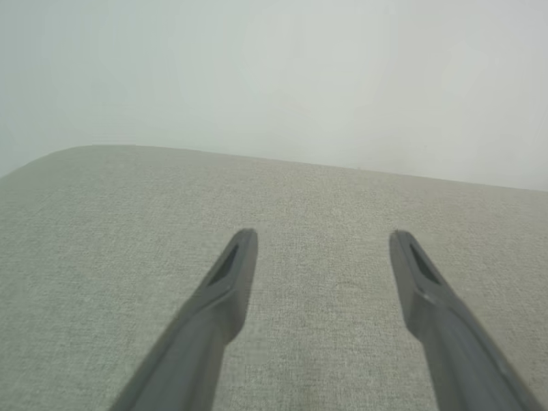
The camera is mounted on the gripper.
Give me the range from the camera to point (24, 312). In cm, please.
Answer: 21.8
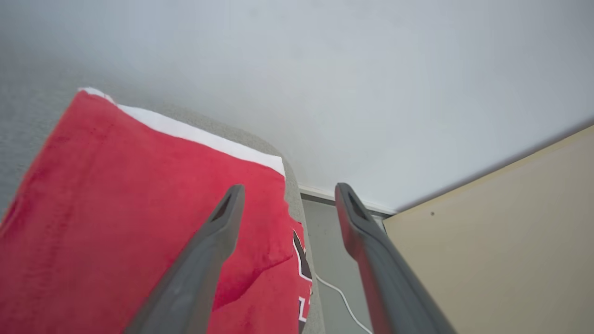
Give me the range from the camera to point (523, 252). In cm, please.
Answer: 58.1
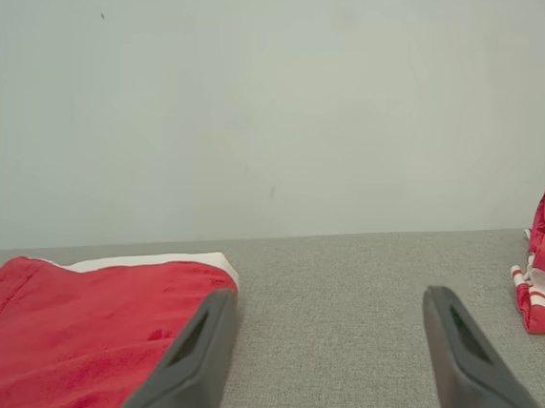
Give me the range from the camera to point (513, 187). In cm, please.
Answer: 60.5
